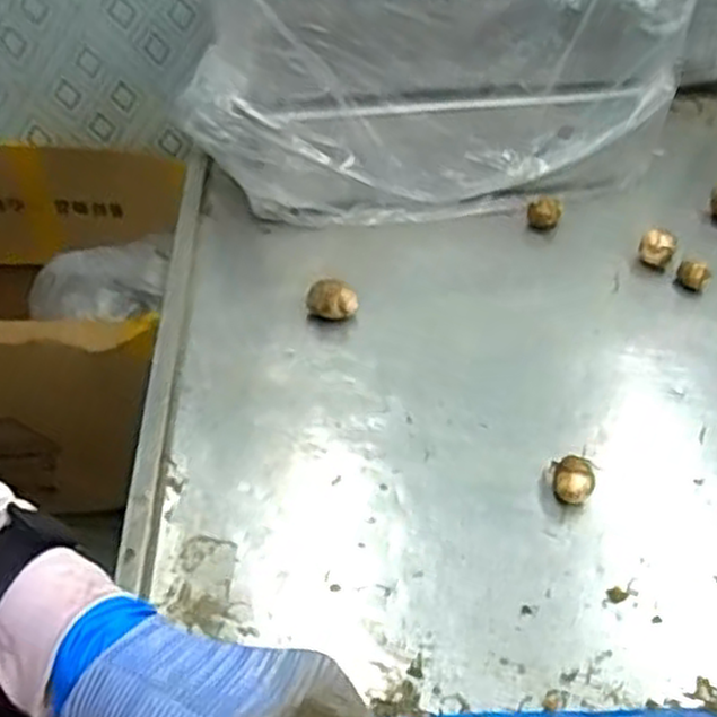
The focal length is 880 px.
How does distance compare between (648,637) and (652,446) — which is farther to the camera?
(652,446)

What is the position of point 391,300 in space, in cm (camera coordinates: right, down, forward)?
(3.6, -5.7, 93.4)

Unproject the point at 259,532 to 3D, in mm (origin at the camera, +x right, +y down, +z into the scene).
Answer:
(-80, 143, 712)

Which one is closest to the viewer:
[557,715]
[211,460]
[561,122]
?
[557,715]

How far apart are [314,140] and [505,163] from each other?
0.210 meters

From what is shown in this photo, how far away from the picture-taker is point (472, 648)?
2.108 feet

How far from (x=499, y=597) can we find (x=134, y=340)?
774mm

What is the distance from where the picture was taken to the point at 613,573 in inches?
27.33

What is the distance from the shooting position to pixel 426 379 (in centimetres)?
83.7

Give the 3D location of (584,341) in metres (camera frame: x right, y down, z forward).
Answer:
(0.229, -0.015, 0.886)

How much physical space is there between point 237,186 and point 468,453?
413 millimetres

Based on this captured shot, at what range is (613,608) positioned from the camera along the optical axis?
67.0 cm

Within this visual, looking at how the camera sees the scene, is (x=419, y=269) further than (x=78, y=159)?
No

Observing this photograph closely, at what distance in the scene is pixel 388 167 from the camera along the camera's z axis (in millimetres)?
934

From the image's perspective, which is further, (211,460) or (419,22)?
(419,22)

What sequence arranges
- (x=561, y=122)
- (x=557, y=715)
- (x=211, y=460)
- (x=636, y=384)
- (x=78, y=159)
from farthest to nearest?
(x=78, y=159), (x=561, y=122), (x=636, y=384), (x=211, y=460), (x=557, y=715)

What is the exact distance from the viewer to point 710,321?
2.964 feet

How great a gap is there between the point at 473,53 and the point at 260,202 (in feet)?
0.861

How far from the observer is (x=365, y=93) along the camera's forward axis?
0.903 m

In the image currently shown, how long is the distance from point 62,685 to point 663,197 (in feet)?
2.960

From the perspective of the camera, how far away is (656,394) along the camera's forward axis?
0.830 m

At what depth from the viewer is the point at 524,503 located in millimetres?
740

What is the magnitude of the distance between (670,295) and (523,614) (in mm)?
427
